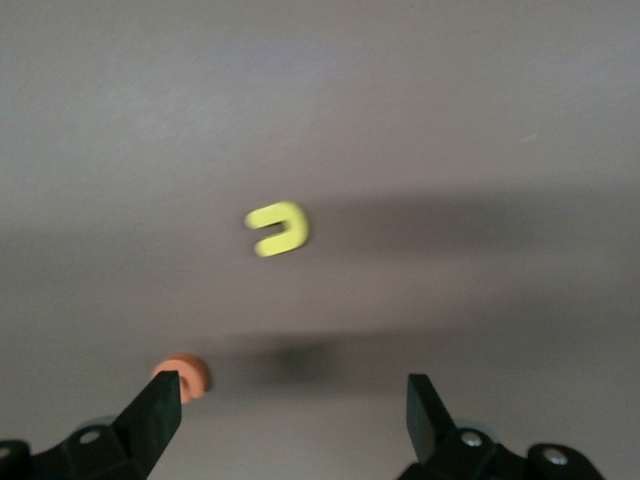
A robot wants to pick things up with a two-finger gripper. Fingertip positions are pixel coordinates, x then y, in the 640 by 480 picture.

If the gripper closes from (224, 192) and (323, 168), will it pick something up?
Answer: No

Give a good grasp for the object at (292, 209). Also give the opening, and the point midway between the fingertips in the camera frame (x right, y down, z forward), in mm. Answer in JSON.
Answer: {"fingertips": [[237, 238], [327, 214]], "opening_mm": 46, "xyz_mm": [-20, -7, 189]}

